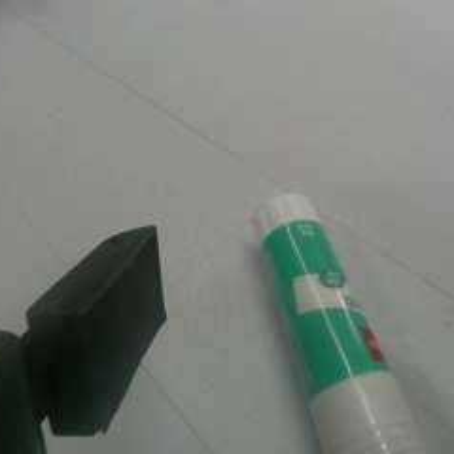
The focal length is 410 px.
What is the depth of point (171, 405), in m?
0.136
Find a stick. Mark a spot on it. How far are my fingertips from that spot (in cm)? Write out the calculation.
Where the fingertips would meet: pixel (313, 250), depth: about 11.2 cm
Stick: pixel (330, 328), depth: about 12.0 cm
Ahead = object depth - fingertip depth = 12.0 - 11.2 = 0.8 cm
Right of the fingertips: about 0.5 cm
Down from the fingertips: about 2.3 cm
Distance = sqrt(ahead^2 + right^2 + down^2) = sqrt(0.8^2 + 0.5^2 + 2.3^2) = 2.5 cm
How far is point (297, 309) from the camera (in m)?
0.127
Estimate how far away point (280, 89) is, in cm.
24.0
